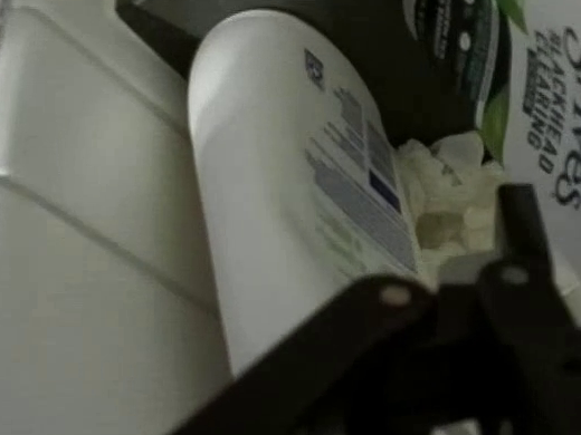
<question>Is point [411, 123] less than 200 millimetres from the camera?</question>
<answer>no</answer>
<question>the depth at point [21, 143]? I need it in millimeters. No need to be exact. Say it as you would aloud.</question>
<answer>two hundred five millimetres</answer>
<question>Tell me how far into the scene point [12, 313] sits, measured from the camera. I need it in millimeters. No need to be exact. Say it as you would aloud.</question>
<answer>one hundred seventy-one millimetres</answer>
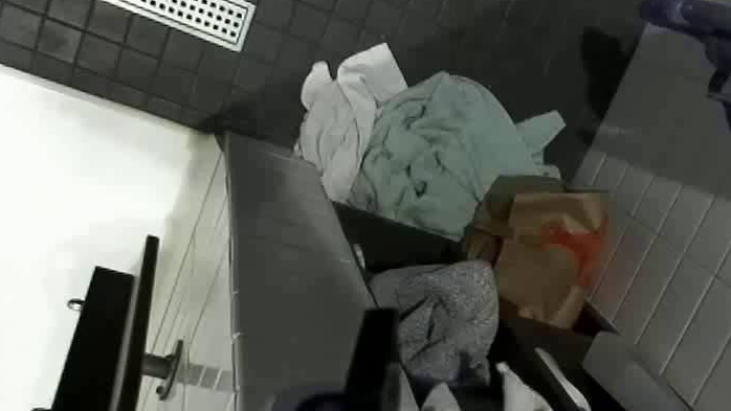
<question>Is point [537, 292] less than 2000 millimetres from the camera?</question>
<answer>yes</answer>
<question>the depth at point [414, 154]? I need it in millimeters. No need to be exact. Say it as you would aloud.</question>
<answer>one thousand two hundred sixty millimetres</answer>
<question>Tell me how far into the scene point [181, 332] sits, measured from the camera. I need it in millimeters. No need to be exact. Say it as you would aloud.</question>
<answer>nine hundred ninety-one millimetres</answer>
